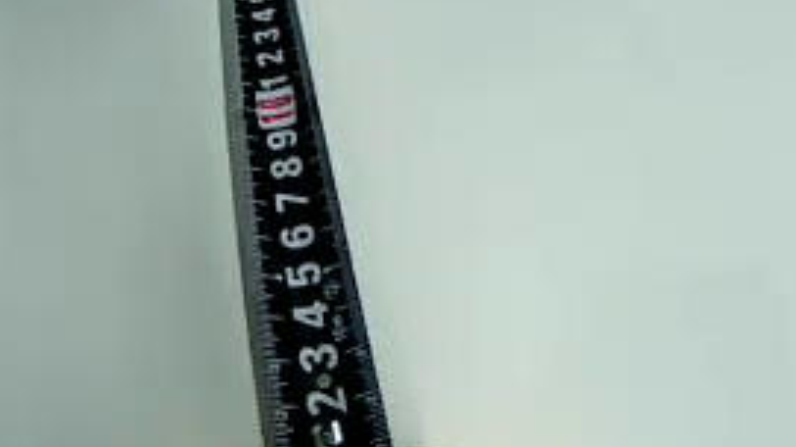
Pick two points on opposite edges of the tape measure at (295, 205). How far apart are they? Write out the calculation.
Actual span ~ 2.4 cm
Edges: (239, 218), (336, 197)
Apparent span = sqrt((336 - 239)**2 + (218 - 197)**2) = 99 px
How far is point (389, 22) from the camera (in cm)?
20.3
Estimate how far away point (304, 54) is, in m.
0.178
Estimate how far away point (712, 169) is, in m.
0.161
